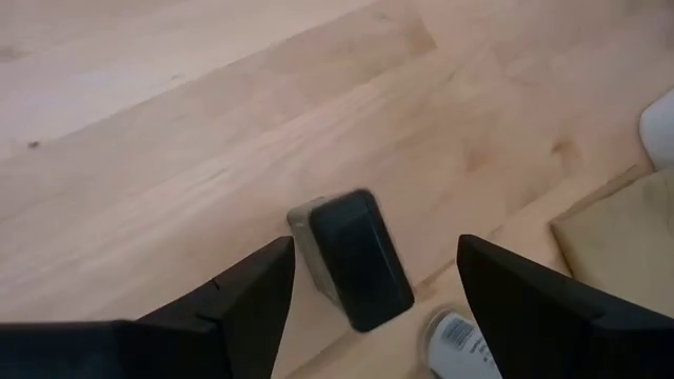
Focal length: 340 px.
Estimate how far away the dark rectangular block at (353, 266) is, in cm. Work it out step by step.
Real span ≈ 5.9 cm
Opposite edges: (325, 197), (377, 326)
Span in pixels = √((377 - 325)² + (326 - 197)²) = 139 px
Depth = focal length × real span / span in pixels = 340 × 5.9 / 139 = 14.4 cm
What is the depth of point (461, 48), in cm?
25.6
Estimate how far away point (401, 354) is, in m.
0.23
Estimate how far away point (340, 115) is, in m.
0.23
